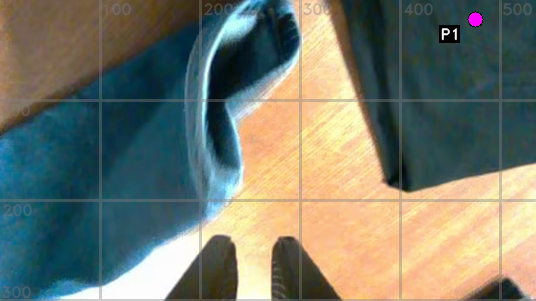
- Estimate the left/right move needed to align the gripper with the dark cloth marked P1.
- 102 mm right
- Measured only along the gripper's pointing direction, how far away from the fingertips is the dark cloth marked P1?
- 119 mm
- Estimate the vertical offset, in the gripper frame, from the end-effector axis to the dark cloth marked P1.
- 28 mm up
